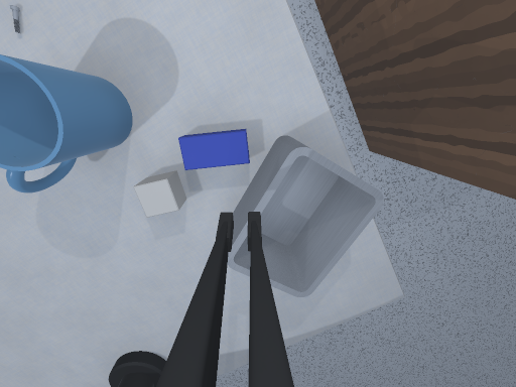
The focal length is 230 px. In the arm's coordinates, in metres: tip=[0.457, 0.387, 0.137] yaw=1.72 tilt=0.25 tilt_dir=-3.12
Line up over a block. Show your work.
Block: at (215, 149)
Where the gripper would land: (243, 171)
Gap right in the image: about -0.027 m
Gap up in the image: about 0.031 m
Image right, in the arm's axes = (cos(yaw), sin(yaw)) = (cos(1.72), sin(1.72)) = (-0.149, 0.989)
Image up, in the arm's axes = (-sin(yaw), cos(yaw)) = (-0.989, -0.149)
Move = gap right * image right + gap up * image up = -0.027 * (-0.149, 0.989) + 0.031 * (-0.989, -0.149) = (-0.027, -0.031) m
New position = tip + move = (0.457, 0.387) + (-0.027, -0.031) = (0.430, 0.356) m
Length of the move = sqrt((-0.027)^2 + (-0.031)^2) = 0.041 m
Lined up before the move (within 0.02 m)? 0.041 >= 0.02, so no
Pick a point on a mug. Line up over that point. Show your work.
Mug: at (35, 126)
Where the gripper would land: (243, 171)
Gap right in the image: about -0.186 m
Gap up in the image: about 0.056 m
Image right, in the arm's axes = (cos(yaw), sin(yaw)) = (cos(1.72), sin(1.72)) = (-0.149, 0.989)
Image up, in the arm's axes = (-sin(yaw), cos(yaw)) = (-0.989, -0.149)
Move = gap right * image right + gap up * image up = -0.186 * (-0.149, 0.989) + 0.056 * (-0.989, -0.149) = (-0.028, -0.192) m
New position = tip + move = (0.457, 0.387) + (-0.028, -0.192) = (0.429, 0.195) m
Length of the move = sqrt((-0.028)^2 + (-0.192)^2) = 0.194 m
Lined up before the move (within 0.02 m)? 0.194 >= 0.02, so no
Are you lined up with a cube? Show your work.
Cube: at (160, 194)
Where the gripper would land: (243, 171)
Gap right in the image: about -0.086 m
Gap up in the image: about -0.012 m
Image right, in the arm's axes = (cos(yaw), sin(yaw)) = (cos(1.72), sin(1.72)) = (-0.149, 0.989)
Image up, in the arm's axes = (-sin(yaw), cos(yaw)) = (-0.989, -0.149)
Move = gap right * image right + gap up * image up = -0.086 * (-0.149, 0.989) + (-0.012) * (-0.989, -0.149) = (0.025, -0.083) m
New position = tip + move = (0.457, 0.387) + (0.025, -0.083) = (0.482, 0.304) m
Length of the move = sqrt(0.025^2 + (-0.083)^2) = 0.087 m
Lined up (within 0.02 m)? 0.087 >= 0.02, so no
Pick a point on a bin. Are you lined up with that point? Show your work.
Bin: at (301, 216)
Where the gripper would land: (243, 171)
Gap right in the image: about 0.074 m
Gap up in the image: about -0.060 m
Image right, in the arm's axes = (cos(yaw), sin(yaw)) = (cos(1.72), sin(1.72)) = (-0.149, 0.989)
Image up, in the arm's axes = (-sin(yaw), cos(yaw)) = (-0.989, -0.149)
Move = gap right * image right + gap up * image up = 0.074 * (-0.149, 0.989) + (-0.060) * (-0.989, -0.149) = (0.048, 0.082) m
New position = tip + move = (0.457, 0.387) + (0.048, 0.082) = (0.505, 0.469) m
Length of the move = sqrt(0.048^2 + 0.082^2) = 0.095 m
Lined up (within 0.02 m)? 0.095 >= 0.02, so no
